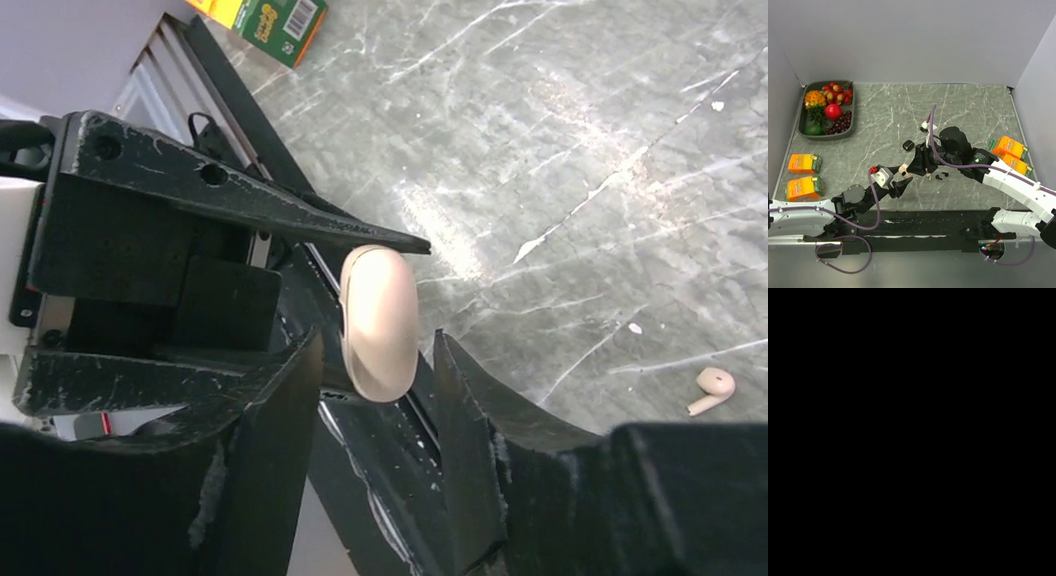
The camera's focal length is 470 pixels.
Right now, the pale earbud at (717, 385) is 22.4 cm from the gripper tips.
